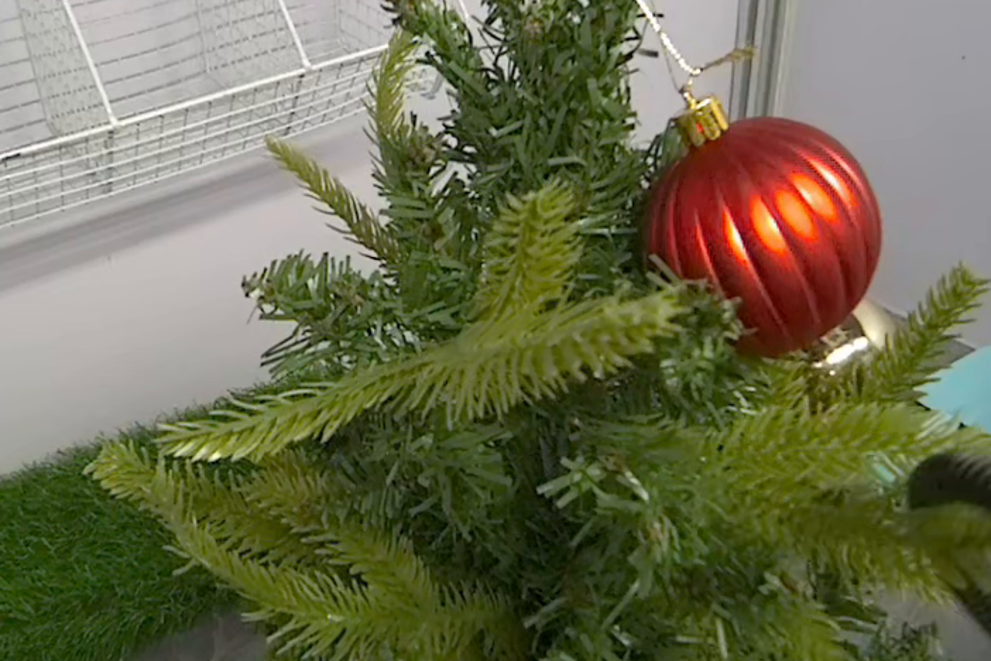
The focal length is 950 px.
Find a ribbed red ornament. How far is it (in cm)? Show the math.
Position in the image: (760, 232)
Edge pixels: (693, 144), (854, 310)
Size in the image = sqrt((854 - 693)**2 + (310 - 144)**2) = 231 px
Physical size ~ 5.3 cm
Depth = focal length * physical size / size in the image = 950 * 5.3 / 231 = 21.8 cm
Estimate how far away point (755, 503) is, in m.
0.223
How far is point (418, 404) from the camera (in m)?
0.193
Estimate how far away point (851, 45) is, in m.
0.846
